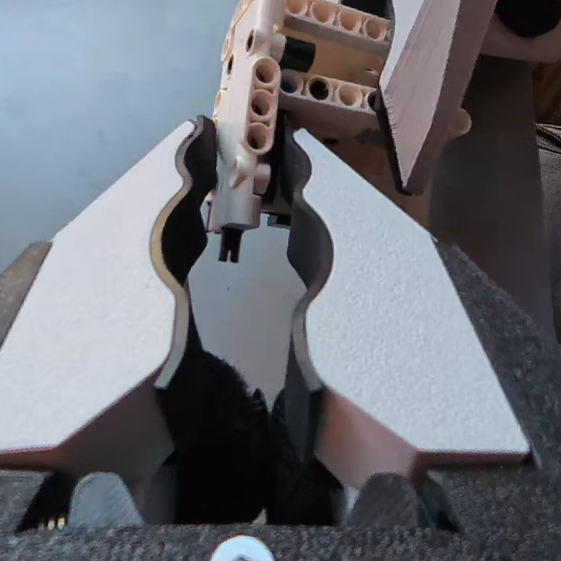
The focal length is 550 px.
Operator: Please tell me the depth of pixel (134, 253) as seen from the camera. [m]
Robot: Around 0.092 m
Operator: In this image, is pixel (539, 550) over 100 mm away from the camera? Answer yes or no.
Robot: No
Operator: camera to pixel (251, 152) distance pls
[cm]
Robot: Around 12.1 cm
